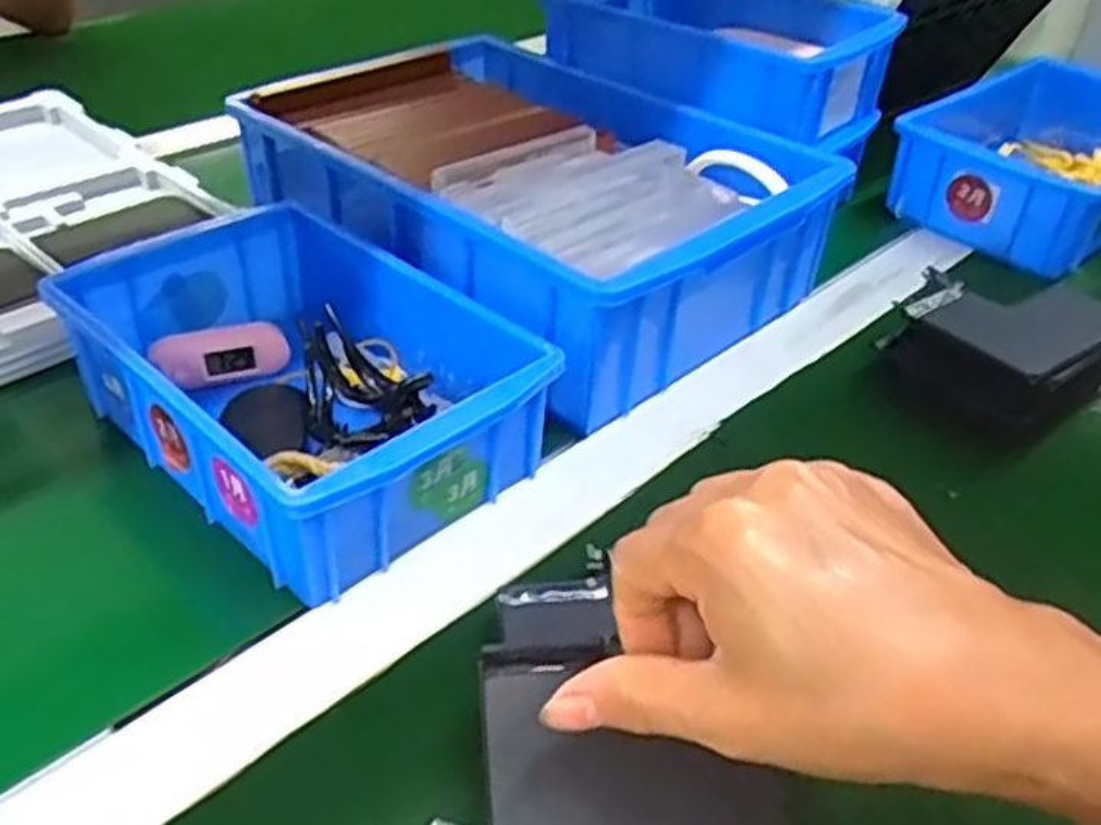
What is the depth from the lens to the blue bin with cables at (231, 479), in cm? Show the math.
Opposite edges: (147, 238), (446, 527)
Actual size parallel to the image plane ≈ 17.7 cm
Size in the image = sqrt((446 - 147)^2 + (527 - 238)^2) = 416 px
Focal length ≈ 980 px
Distance from the camera = focal length * actual size / size in the image = 980 * 17.7 / 416 = 41.7 cm
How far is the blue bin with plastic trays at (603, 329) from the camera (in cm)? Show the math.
Opposite edges: (230, 97), (809, 294)
Actual size parallel to the image plane ≈ 33.8 cm
Size in the image = sqrt((809 - 230)^2 + (294 - 97)^2) = 612 px
Distance from the camera = focal length * actual size / size in the image = 980 * 33.8 / 612 = 54.1 cm
